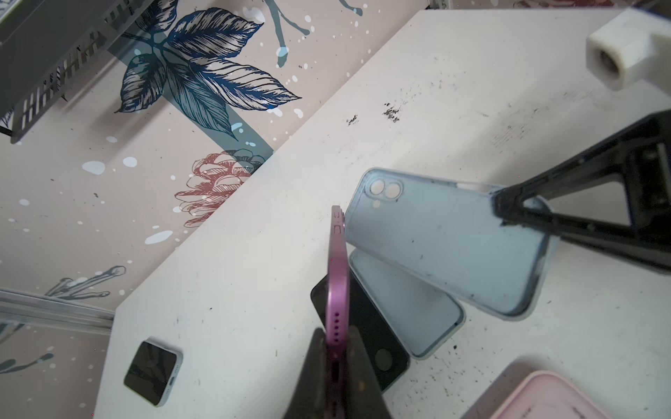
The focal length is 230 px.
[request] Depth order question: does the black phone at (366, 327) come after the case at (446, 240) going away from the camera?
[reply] Yes.
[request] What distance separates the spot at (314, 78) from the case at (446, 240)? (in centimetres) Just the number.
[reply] 55.4
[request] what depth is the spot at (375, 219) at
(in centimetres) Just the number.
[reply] 20.7
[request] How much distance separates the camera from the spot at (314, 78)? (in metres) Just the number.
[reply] 0.601
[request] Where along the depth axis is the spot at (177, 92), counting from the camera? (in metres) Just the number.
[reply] 0.494
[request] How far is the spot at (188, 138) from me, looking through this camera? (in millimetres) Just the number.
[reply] 544
